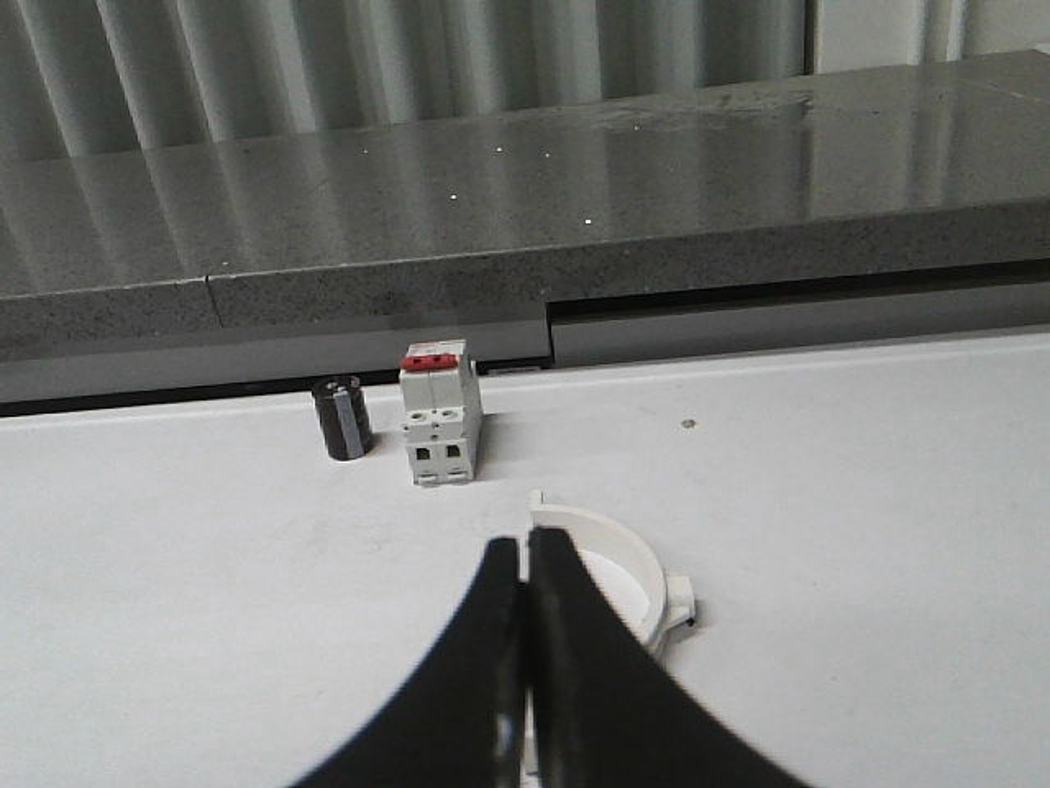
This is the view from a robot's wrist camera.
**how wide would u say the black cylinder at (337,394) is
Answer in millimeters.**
Approximately 28 millimeters.

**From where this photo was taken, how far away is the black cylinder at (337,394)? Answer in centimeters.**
The camera is 49 centimeters from the black cylinder at (337,394).

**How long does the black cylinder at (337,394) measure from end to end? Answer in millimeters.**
Around 51 millimeters, longest side.

